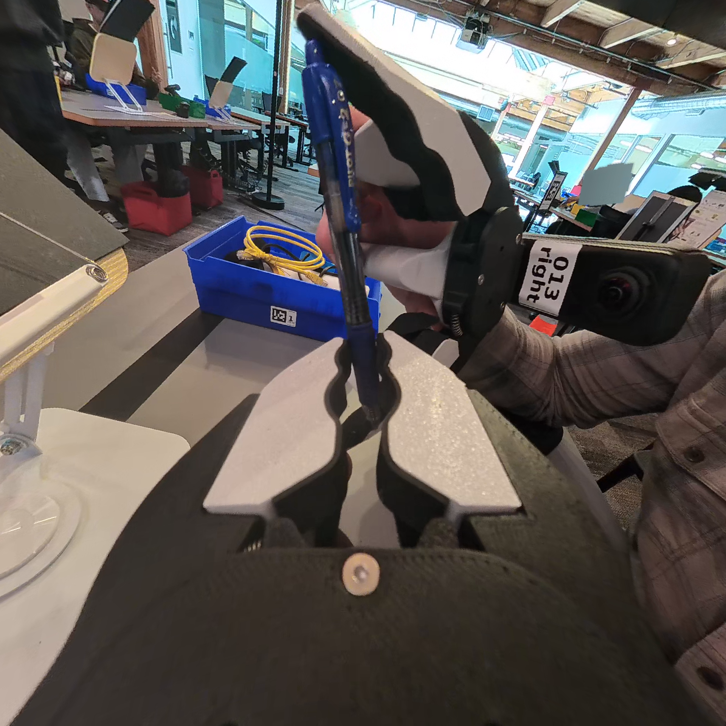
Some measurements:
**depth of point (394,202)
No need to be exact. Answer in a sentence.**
In camera coordinates, point (394,202) has a depth of 6 in.

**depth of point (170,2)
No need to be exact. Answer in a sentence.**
In camera coordinates, point (170,2) has a depth of 155 in.

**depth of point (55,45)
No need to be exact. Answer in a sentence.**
In camera coordinates, point (55,45) has a depth of 26 in.

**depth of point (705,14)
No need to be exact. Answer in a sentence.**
In camera coordinates, point (705,14) has a depth of 114 in.

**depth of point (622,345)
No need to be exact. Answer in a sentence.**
In camera coordinates, point (622,345) has a depth of 13 in.

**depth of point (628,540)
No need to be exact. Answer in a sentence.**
In camera coordinates, point (628,540) has a depth of 14 in.

